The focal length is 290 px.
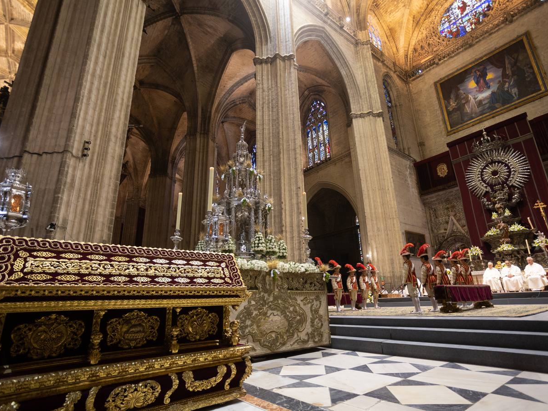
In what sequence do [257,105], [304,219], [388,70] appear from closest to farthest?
[304,219] → [257,105] → [388,70]

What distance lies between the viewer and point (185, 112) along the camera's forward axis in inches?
679

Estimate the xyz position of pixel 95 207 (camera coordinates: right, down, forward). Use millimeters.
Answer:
(-2990, 34, 4910)

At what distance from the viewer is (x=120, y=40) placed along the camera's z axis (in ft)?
19.8

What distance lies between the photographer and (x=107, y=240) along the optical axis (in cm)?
494

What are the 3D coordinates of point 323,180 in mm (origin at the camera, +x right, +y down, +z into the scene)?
(2982, -1528, 17239)

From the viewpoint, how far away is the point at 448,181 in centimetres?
1518

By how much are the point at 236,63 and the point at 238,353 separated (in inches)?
609

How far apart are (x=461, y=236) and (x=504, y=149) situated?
15.0 feet

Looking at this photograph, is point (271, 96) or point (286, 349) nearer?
point (286, 349)

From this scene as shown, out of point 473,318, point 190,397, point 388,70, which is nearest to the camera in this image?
point 190,397

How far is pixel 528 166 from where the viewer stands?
11.8 meters

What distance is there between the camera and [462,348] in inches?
124

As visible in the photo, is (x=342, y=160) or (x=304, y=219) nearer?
(x=304, y=219)

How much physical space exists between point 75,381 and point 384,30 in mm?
23144

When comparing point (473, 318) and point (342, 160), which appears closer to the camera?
point (473, 318)

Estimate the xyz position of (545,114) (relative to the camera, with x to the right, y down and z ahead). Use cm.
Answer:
(1196, -401, 1234)

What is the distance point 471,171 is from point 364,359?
13.5m

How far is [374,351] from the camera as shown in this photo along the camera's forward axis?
4014 millimetres

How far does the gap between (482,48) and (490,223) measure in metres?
10.4

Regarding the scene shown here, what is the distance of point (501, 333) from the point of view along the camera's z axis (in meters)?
3.06

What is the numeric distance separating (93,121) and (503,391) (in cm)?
649

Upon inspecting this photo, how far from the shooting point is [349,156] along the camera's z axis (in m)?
15.9
